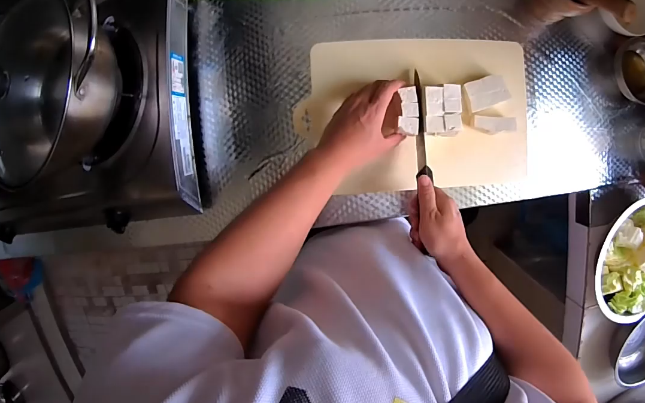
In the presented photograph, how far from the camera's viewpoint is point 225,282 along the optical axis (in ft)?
1.10

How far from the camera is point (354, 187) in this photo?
1.827 feet

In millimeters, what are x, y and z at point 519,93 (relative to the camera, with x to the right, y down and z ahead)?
(313, -178, 517)

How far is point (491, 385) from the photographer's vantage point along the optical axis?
0.849ft

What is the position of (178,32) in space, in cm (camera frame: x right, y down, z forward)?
(-23.5, -25.4, 50.1)

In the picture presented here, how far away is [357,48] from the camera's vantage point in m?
0.54

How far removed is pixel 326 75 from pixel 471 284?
368mm

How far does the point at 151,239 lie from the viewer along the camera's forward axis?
1.37m

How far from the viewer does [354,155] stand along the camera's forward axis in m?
0.46

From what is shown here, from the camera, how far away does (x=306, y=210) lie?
421mm

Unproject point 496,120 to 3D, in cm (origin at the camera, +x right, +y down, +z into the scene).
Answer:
(26.1, -12.5, 50.6)

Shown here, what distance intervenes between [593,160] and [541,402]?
48.9 centimetres

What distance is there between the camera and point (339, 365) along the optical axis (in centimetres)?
21.6

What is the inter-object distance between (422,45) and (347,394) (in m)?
0.51

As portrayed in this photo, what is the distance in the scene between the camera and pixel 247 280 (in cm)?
34.9

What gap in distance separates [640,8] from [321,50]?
1.945 feet
